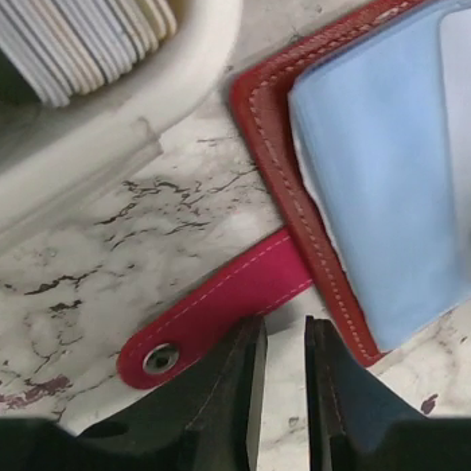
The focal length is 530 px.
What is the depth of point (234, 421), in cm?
10.7
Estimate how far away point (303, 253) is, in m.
0.146
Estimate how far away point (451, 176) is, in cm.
14.5
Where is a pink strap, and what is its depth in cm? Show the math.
Location: (267, 276)
Opposite edges: (119, 374), (299, 254)
Size in pixels = √((299 − 119)² + (374 − 254)²) = 216 px
Physical size ≈ 5.8 cm
Depth = focal length × physical size / size in pixels = 530 × 5.8 / 216 = 14.2 cm
